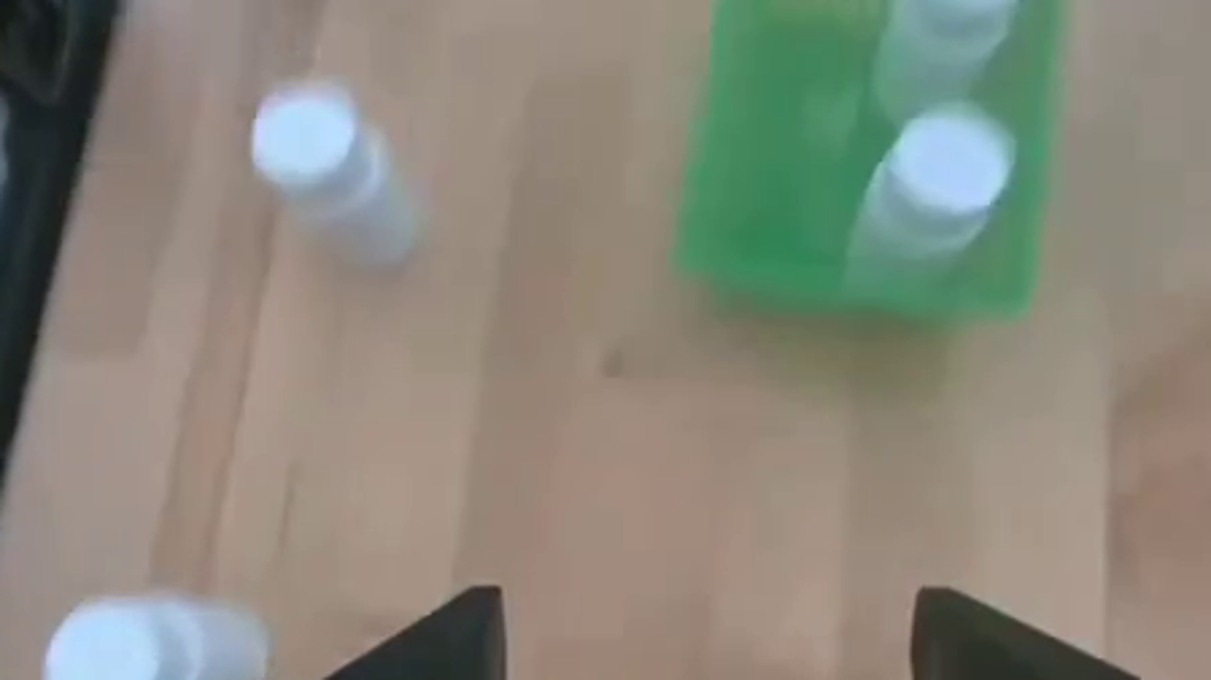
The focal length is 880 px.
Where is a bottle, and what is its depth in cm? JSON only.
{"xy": [319, 152], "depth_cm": 28.7}
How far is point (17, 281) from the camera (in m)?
0.357
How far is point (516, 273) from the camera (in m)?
0.350
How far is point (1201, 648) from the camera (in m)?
0.305
